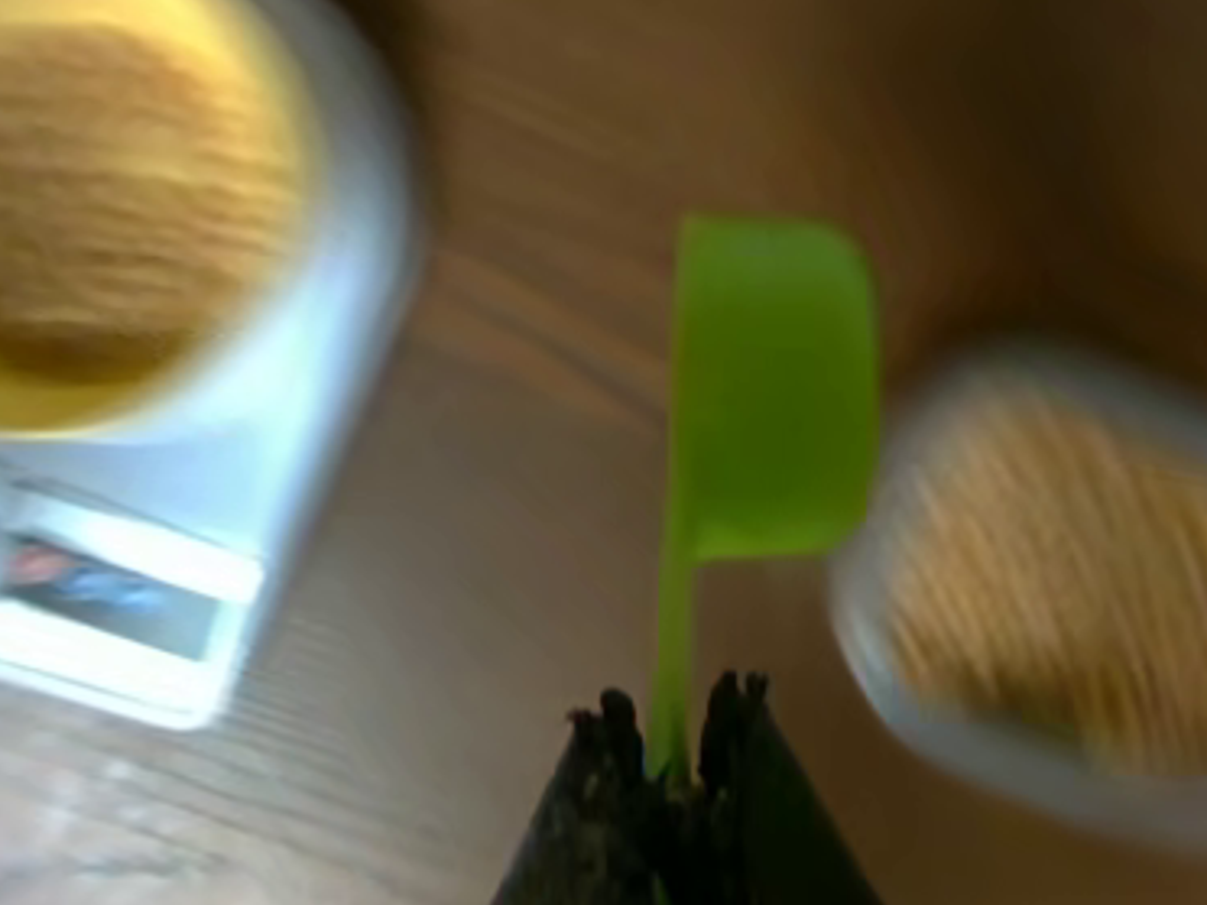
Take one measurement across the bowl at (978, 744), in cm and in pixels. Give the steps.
Real size ≈ 13.0 cm
Edges: (1027, 801), (1193, 393)
Size in pixels = sqrt((1193 - 1027)^2 + (801 - 393)^2) = 440 px
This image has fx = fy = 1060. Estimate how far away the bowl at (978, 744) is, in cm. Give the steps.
Depth = focal length * real size / size in pixels = 1060 * 13.0 / 440 = 31.3 cm
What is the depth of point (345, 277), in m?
0.30
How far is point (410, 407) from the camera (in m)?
0.34
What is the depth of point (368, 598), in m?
0.34
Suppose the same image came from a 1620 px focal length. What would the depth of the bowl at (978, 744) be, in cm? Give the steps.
Depth = focal length * real size / size in pixels = 1620 * 13.0 / 440 = 47.9 cm
